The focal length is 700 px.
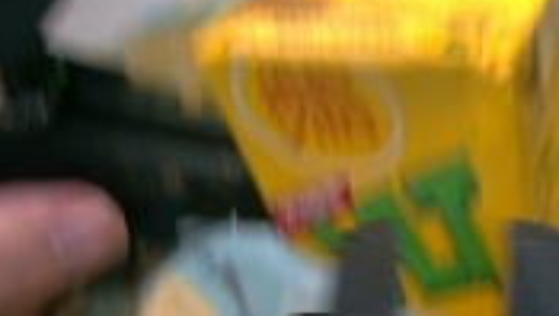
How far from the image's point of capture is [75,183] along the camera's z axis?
0.644 ft

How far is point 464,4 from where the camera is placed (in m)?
0.11

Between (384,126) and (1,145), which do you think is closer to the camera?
(384,126)

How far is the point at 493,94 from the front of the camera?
0.10m

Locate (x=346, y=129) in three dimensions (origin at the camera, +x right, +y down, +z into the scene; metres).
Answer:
(0.012, -0.005, 0.121)

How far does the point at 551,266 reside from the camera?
81 millimetres

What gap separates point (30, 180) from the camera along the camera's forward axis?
19.1cm

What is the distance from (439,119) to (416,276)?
2.9 cm

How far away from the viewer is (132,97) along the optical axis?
0.725 feet

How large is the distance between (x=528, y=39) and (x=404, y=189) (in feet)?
0.10

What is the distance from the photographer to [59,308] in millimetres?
219

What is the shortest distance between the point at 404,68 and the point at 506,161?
0.070 ft

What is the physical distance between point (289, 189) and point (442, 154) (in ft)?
0.13

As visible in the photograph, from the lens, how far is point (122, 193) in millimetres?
200

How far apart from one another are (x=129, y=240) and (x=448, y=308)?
11.1 cm

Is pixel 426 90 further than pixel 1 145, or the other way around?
pixel 1 145

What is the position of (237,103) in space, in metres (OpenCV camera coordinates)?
(-0.007, -0.010, 0.133)

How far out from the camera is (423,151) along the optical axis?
11.5 centimetres

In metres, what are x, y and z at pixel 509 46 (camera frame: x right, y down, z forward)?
(0.034, -0.016, 0.100)

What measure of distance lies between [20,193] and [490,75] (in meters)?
0.13
